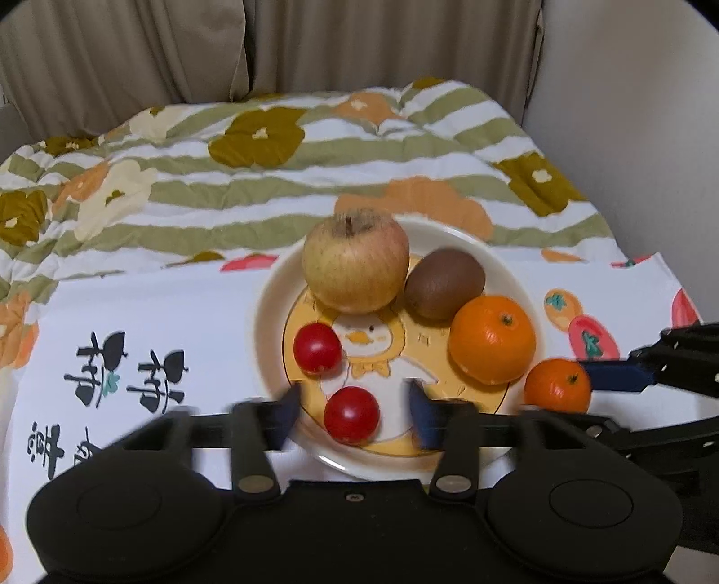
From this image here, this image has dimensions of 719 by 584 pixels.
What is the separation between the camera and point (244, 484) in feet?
0.199

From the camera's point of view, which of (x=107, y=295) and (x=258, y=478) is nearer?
(x=258, y=478)

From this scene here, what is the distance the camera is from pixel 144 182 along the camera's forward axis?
2.114 feet

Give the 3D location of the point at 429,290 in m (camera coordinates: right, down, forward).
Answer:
(0.050, -0.014, 0.219)

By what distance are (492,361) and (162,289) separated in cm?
26.7

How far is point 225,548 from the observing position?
4.3 cm

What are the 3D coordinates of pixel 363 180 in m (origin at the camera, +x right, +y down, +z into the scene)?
(0.018, -0.264, 0.636)

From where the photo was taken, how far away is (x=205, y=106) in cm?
81.2

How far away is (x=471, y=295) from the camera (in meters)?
0.222

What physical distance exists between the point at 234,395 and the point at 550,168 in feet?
2.756

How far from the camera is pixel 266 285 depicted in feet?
0.716

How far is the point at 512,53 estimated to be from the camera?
85.3 centimetres

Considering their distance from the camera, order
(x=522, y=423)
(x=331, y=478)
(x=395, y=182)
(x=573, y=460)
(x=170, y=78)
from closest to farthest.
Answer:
(x=573, y=460), (x=522, y=423), (x=331, y=478), (x=395, y=182), (x=170, y=78)

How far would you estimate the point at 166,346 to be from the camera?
0.749 feet

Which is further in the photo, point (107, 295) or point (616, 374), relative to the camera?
point (107, 295)

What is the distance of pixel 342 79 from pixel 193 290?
1.086 m

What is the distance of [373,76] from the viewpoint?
0.979m

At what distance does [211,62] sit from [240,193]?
0.586 m

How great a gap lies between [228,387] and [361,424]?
98 mm

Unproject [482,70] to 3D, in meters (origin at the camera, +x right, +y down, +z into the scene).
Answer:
(0.481, -0.909, 0.953)

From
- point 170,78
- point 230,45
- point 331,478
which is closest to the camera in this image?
point 331,478

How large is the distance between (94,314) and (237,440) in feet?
0.881
